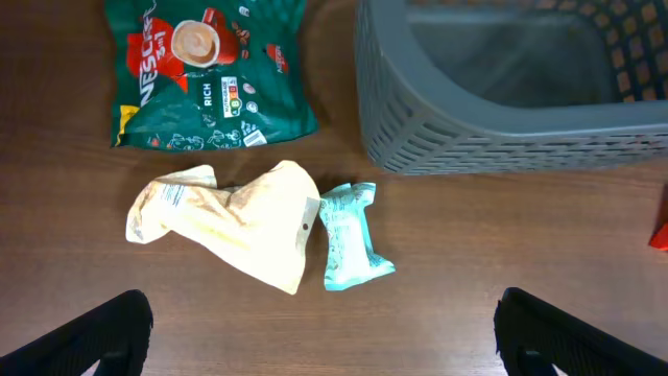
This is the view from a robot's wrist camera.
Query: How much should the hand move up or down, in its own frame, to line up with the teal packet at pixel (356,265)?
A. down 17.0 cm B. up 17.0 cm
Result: A. down 17.0 cm
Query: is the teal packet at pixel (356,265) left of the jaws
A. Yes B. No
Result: B. No
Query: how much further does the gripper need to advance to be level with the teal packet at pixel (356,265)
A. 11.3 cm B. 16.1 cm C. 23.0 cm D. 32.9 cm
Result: C. 23.0 cm
